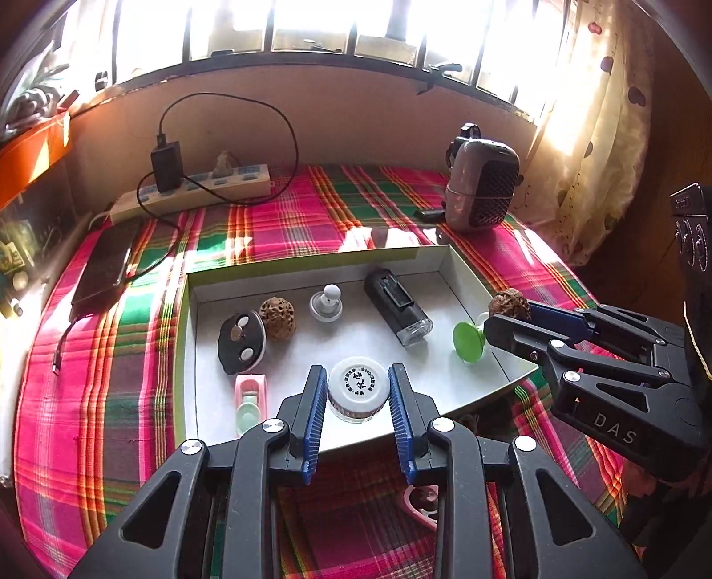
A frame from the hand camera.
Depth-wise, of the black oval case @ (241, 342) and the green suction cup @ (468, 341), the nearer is the black oval case.
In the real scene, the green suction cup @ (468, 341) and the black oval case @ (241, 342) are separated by 16.5 centimetres, point to point.
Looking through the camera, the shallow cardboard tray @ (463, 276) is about 24.2 centimetres away.
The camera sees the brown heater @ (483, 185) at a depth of 29.1 centimetres.
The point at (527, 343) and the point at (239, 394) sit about 16.0 centimetres from each other.
